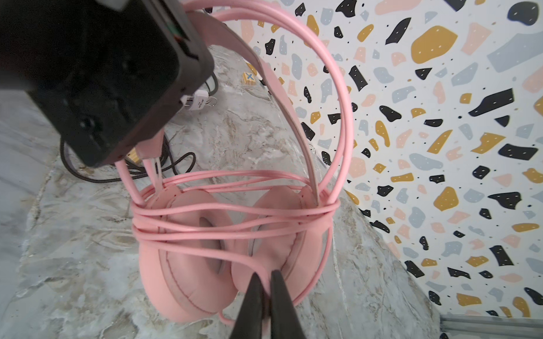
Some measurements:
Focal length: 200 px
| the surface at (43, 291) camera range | 0.22 m |
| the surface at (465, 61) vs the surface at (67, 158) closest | the surface at (67, 158) |
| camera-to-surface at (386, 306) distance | 0.48 m |
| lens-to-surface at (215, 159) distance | 0.40 m |
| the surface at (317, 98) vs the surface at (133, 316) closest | the surface at (133, 316) |
